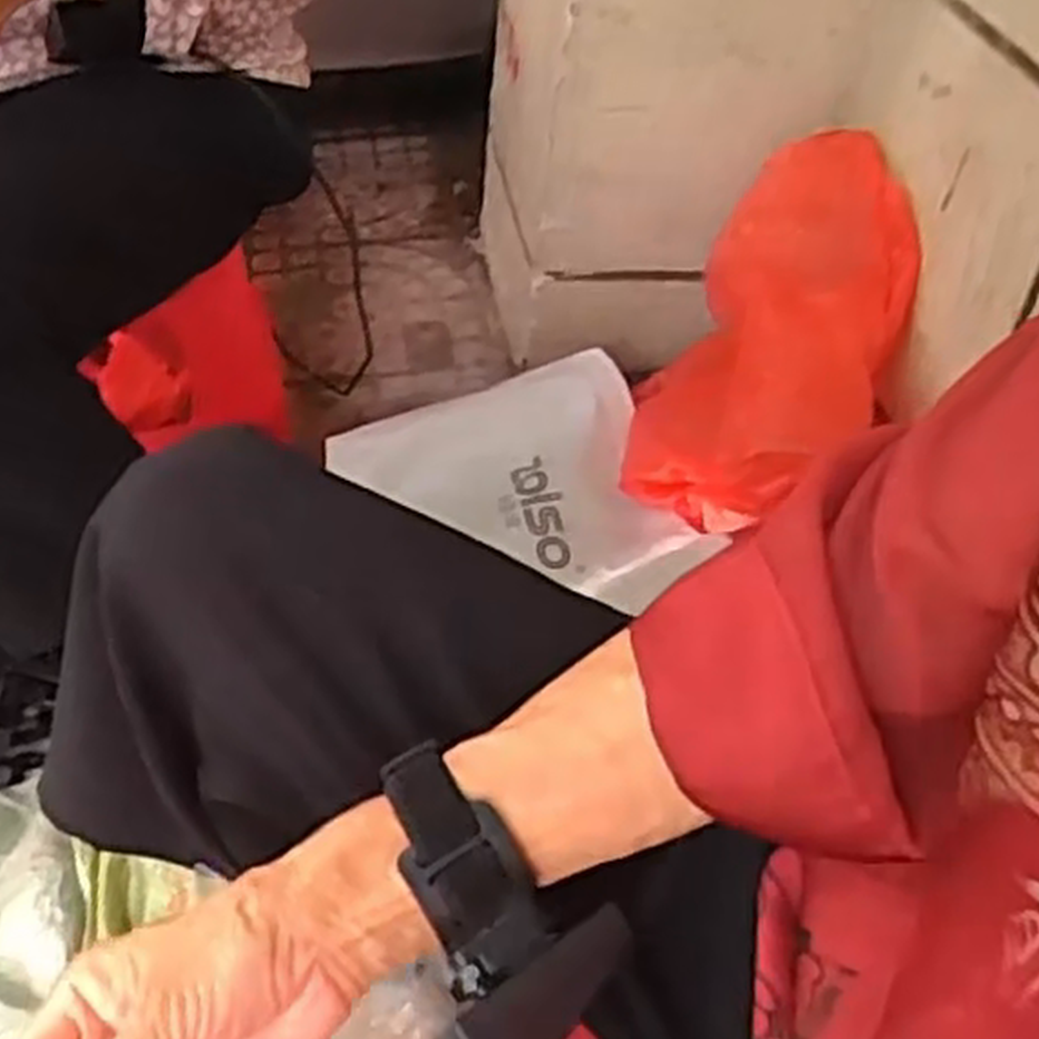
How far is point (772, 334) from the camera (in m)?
0.853
